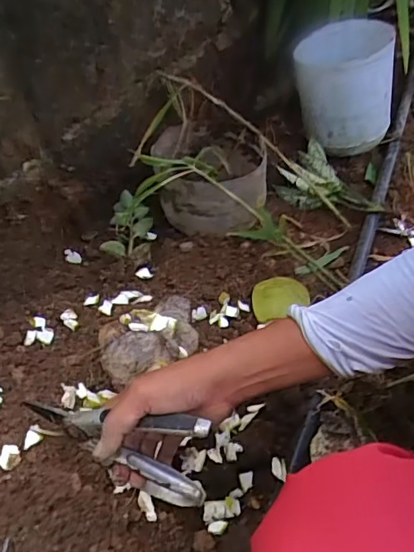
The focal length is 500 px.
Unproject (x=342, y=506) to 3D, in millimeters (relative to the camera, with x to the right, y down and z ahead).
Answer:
(56, 95, 204)

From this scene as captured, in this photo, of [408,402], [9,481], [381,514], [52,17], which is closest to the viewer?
[381,514]

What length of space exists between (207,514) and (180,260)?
347 millimetres

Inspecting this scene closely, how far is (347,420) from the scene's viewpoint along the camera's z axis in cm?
60.3

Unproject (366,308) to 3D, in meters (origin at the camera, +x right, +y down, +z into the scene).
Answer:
(0.125, 0.025, 0.390)

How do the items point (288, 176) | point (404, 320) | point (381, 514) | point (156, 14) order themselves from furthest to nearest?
1. point (288, 176)
2. point (156, 14)
3. point (404, 320)
4. point (381, 514)

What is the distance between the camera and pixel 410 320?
383mm

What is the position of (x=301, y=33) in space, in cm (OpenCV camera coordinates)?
(18.8, -48.1, 100.5)

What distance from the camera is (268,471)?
0.561m

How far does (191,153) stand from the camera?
2.787ft

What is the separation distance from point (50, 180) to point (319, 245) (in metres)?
0.407

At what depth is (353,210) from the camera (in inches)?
32.06

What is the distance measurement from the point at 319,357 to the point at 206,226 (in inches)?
15.24

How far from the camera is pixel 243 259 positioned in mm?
757

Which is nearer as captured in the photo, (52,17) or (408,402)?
(52,17)

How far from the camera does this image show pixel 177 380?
15.76 inches

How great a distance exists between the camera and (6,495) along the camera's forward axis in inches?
19.25

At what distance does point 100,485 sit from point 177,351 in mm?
159

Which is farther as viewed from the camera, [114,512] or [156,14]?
[156,14]

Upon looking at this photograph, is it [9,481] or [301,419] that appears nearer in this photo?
[9,481]

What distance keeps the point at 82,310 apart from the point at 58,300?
46 mm

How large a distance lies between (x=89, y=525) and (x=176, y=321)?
228 millimetres

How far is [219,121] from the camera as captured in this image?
809 millimetres
